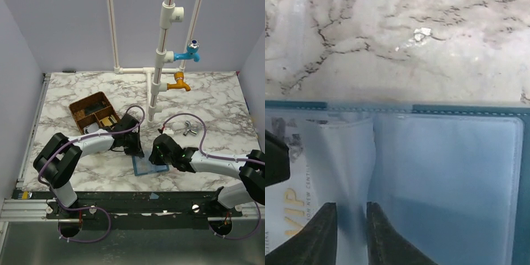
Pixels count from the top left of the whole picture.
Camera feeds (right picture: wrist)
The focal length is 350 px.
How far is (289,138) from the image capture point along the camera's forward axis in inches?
6.86

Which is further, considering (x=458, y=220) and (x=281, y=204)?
(x=281, y=204)

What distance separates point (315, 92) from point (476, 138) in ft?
0.266

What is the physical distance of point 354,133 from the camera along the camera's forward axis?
0.155 meters

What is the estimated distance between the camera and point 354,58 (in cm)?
16.7

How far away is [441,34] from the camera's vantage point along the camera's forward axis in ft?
0.507

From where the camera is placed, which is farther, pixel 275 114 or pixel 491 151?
pixel 275 114

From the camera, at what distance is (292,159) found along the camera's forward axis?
0.176 metres

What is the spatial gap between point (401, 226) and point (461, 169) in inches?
1.57

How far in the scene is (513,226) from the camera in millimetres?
149

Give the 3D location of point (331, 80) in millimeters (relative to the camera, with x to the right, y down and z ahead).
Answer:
(-32, -25, 171)

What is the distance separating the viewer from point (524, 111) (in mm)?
148

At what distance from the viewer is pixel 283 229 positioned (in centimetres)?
18.2

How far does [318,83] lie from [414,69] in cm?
4.8

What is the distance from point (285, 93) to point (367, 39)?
5.2 cm

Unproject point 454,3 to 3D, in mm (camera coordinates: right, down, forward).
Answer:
(23, -53, 152)
